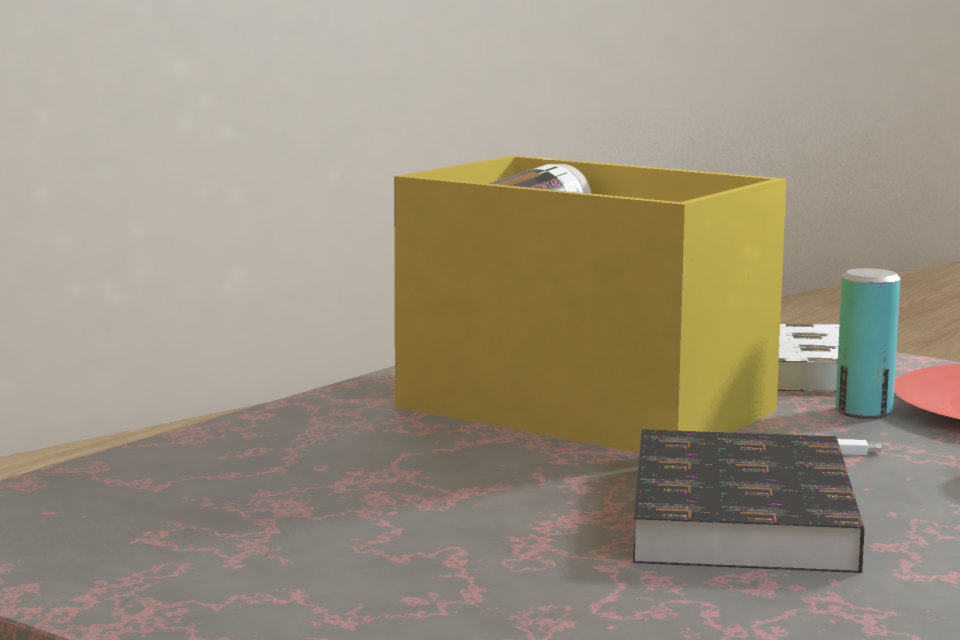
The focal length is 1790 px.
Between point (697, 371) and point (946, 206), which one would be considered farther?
point (946, 206)

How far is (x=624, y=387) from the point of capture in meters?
1.547

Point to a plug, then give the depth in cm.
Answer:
[857, 447], 154.4 cm

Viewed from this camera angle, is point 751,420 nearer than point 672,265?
No

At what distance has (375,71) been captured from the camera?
164.28 inches

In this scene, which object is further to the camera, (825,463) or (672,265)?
(672,265)

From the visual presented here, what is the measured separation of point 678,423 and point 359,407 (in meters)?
0.330

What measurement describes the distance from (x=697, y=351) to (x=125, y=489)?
1.620ft

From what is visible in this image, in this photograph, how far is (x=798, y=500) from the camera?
1.311 meters

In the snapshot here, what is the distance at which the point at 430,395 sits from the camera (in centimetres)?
166.7

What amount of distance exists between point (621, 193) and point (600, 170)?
3.2cm

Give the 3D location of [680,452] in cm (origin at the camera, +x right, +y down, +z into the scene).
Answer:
(16.0, 10.6, 143.2)

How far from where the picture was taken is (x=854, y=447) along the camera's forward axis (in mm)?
1545

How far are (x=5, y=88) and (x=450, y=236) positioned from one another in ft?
7.102

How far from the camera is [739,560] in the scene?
49.99 inches

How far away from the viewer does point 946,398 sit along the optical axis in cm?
171.9

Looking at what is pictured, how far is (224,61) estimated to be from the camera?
153.00 inches

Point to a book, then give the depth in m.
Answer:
(746, 502), 1.306 m

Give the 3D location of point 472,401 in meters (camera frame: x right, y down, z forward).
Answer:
(-0.007, 0.075, 1.641)
